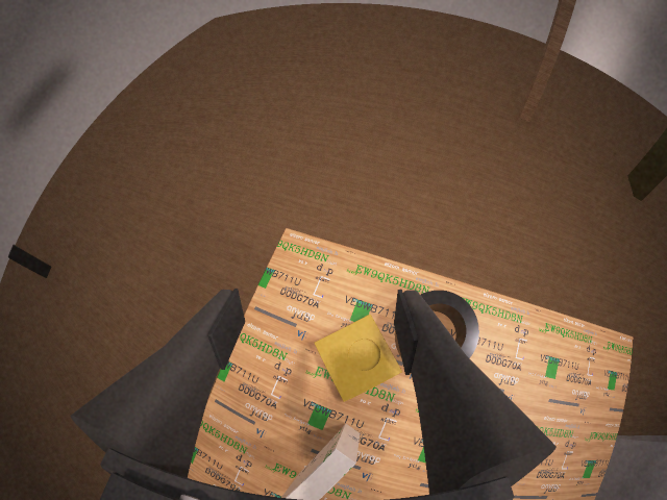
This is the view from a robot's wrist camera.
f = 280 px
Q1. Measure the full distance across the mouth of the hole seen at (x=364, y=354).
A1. Approx. 1.8 inches

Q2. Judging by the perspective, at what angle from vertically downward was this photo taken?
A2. Approx. 26°

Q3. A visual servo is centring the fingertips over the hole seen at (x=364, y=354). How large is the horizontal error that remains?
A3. Approx. 0.6 inches

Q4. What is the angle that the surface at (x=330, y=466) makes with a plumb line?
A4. Approx. 90°

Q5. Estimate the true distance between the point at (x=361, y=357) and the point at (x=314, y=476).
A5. Approx. 7.5 inches

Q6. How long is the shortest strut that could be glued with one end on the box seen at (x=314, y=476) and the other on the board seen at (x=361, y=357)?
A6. Approx. 1.3 inches

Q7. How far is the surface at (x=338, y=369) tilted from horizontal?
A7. Approx. 0°

